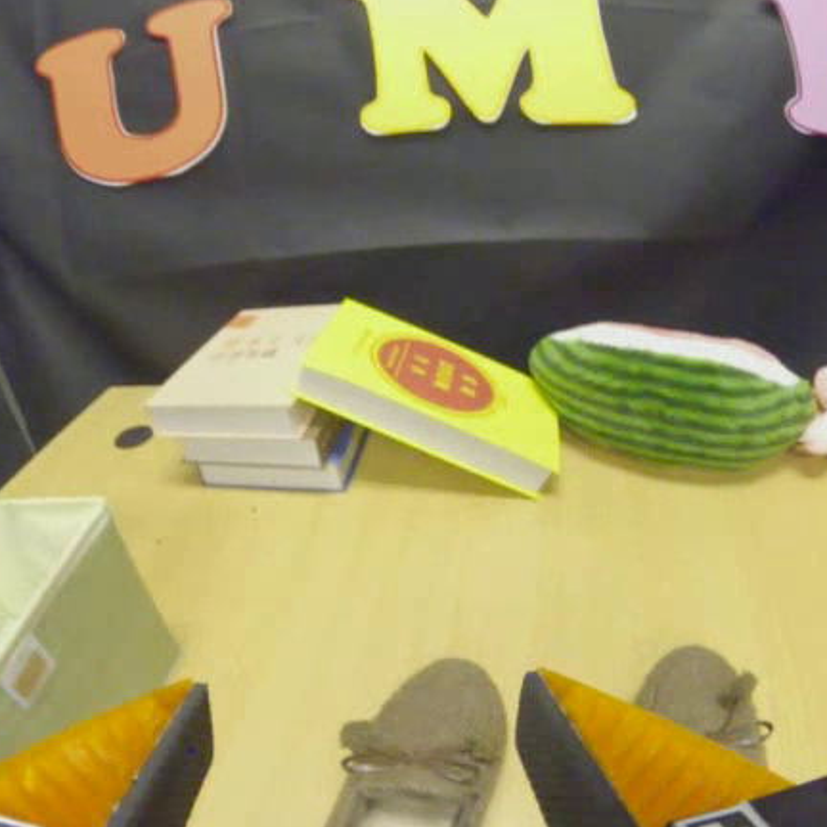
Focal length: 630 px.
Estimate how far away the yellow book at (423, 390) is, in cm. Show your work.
Actual size ~ 25.9 cm
Edge pixels: (312, 343), (558, 448)
Size in the image = sqrt((558 - 312)**2 + (448 - 343)**2) = 267 px
Distance = focal length * actual size / size in the image = 630 * 25.9 / 267 = 61.1 cm
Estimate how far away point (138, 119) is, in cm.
73.2
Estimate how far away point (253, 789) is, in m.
0.341
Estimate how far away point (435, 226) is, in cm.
76.0
